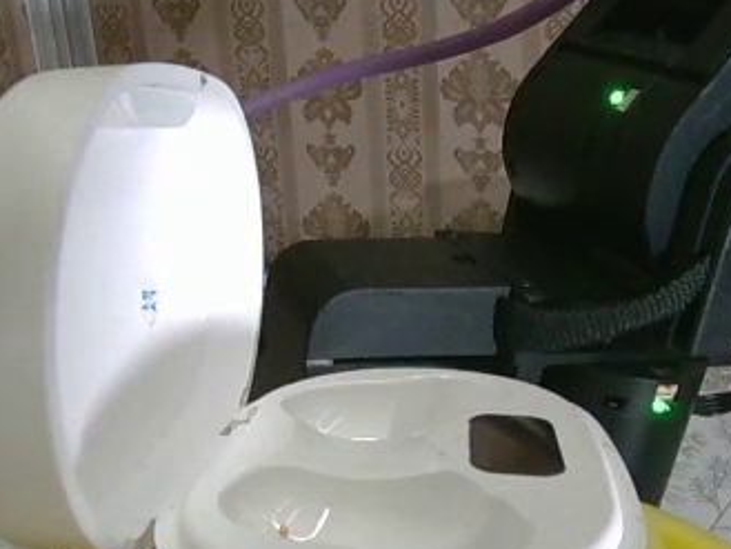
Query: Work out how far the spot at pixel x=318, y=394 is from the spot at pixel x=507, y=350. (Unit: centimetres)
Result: ~11.5 centimetres.
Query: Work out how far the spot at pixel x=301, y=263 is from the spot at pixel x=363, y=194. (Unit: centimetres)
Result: ~61.1 centimetres.
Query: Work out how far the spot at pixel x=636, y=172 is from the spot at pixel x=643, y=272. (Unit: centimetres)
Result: ~2.5 centimetres.
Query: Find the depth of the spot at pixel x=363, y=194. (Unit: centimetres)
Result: ~81.5 centimetres.
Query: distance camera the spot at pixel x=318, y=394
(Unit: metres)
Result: ~0.098 metres.
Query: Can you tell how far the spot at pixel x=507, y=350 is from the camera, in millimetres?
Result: ~206 millimetres.
